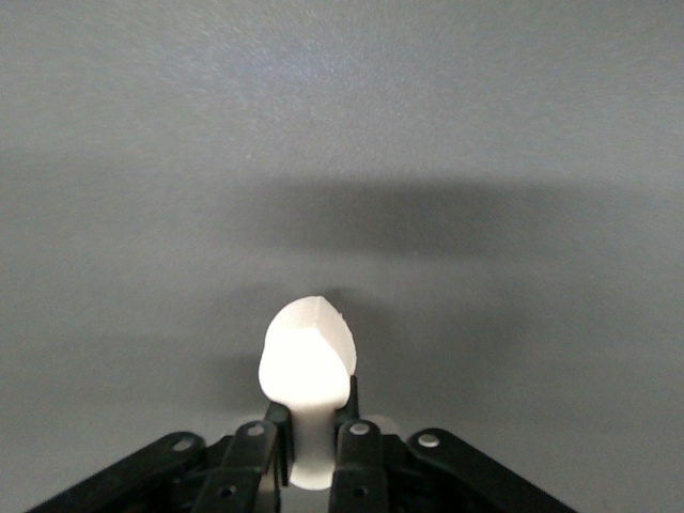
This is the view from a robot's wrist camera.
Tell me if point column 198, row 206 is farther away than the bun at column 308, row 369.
yes

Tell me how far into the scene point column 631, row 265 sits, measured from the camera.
17.2 centimeters

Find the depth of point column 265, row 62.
15.1 centimeters

